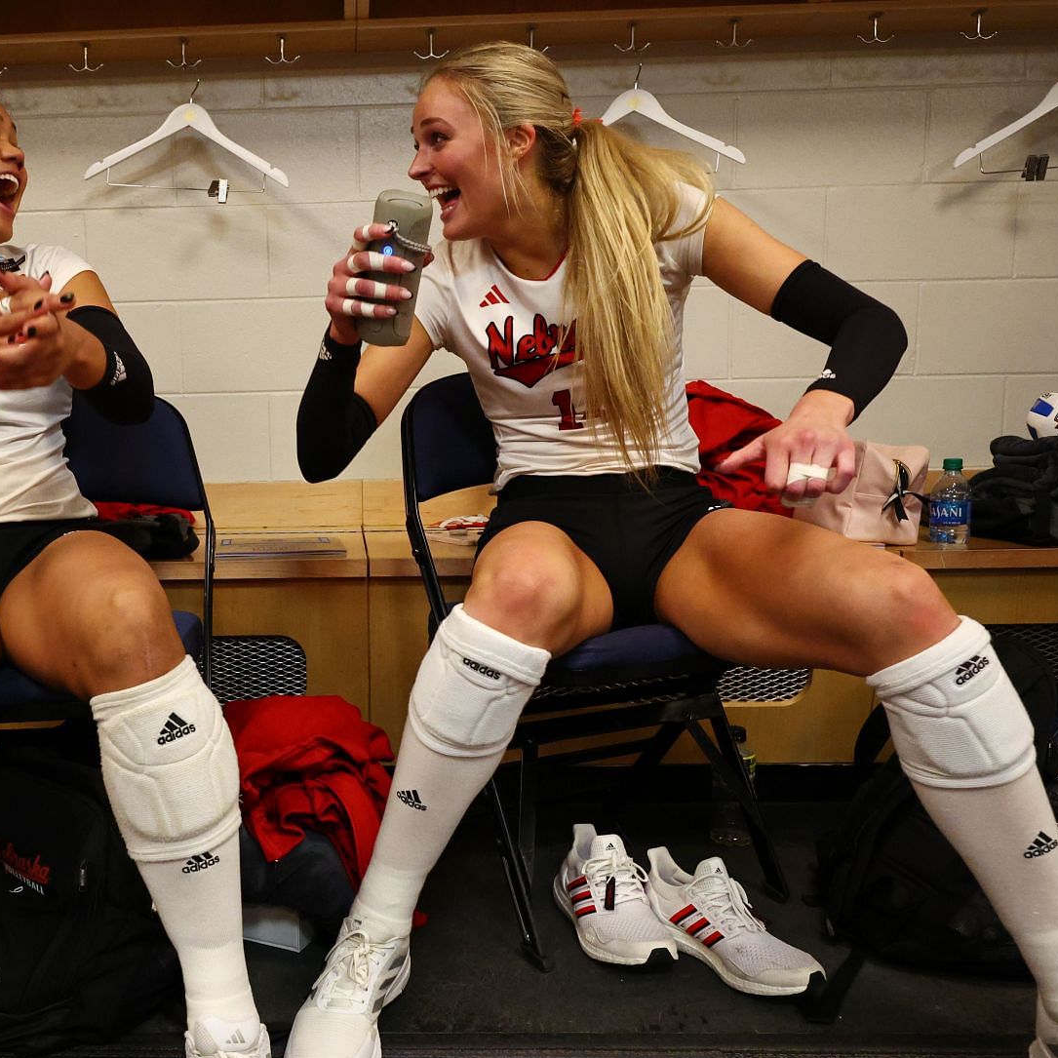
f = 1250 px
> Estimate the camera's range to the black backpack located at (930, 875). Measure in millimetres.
Approximately 1421 millimetres.
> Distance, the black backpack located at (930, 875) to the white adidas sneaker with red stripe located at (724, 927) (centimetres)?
Around 23.8 centimetres, point to point.
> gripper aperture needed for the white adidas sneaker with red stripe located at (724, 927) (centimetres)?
My estimate is 9.4 centimetres.
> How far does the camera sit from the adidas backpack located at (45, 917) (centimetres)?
Maybe 134.6 centimetres.
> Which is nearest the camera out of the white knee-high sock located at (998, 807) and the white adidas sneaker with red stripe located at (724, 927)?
The white knee-high sock is nearer.
